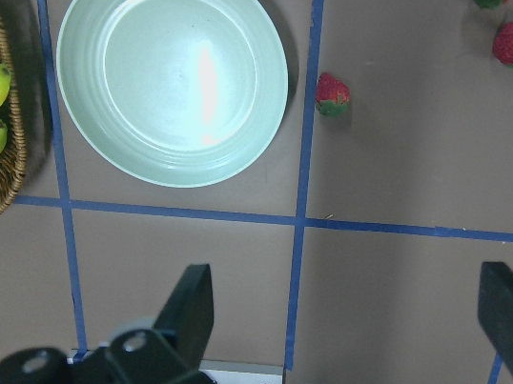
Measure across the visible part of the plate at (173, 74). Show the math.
Physical span ≈ 19.5 cm
Edge pixels: (57, 70), (286, 70)
Span in pixels = 286 - 57 = 229 px
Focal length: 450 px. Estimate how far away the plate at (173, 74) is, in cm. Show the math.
Depth = focal length × physical span / span in pixels = 450 × 19.5 / 229 = 38.3 cm
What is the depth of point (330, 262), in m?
0.466
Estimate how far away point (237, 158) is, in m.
0.408
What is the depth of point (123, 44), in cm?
38.6
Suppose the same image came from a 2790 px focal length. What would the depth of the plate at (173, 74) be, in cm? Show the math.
Depth = focal length × physical span / span in pixels = 2790 × 19.5 / 229 = 237.6 cm
